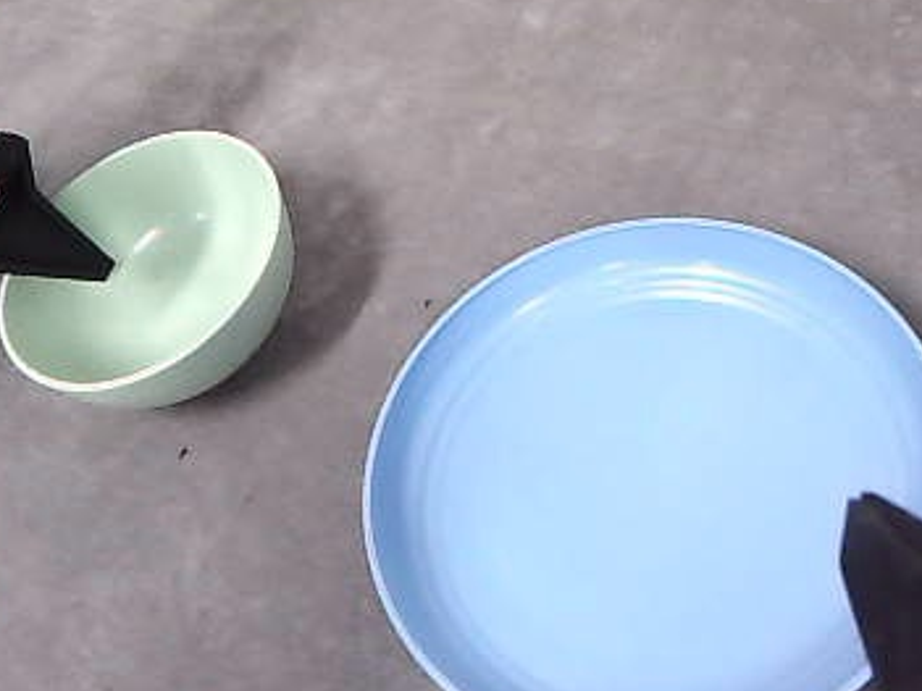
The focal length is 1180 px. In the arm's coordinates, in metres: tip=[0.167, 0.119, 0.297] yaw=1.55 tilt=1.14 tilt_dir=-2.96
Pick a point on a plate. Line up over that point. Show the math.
Plate: pixel (663, 476)
Where the gripper would land: below the image
Offset right in the image ≈ -0.015 m
Offset up in the image ≈ 0.159 m
Image right, in the arm's axes = (cos(yaw), sin(yaw)) = (cos(1.55), sin(1.55)) = (0.021, 1.000)
Image up, in the arm's axes = (-sin(yaw), cos(yaw)) = (-1.000, 0.021)
Move = offset right × image right + offset up × image up = -0.015 × (0.021, 1.000) + 0.159 × (-1.000, 0.021) = (-0.159, -0.012) m
New position = tip + move = (0.167, 0.119) + (-0.159, -0.012) = (0.008, 0.107) m
Distance to move = √((-0.159)² + (-0.012)²) = 0.159 m
Lined up already (within 0.02 m)? 0.159 ≥ 0.02, so no
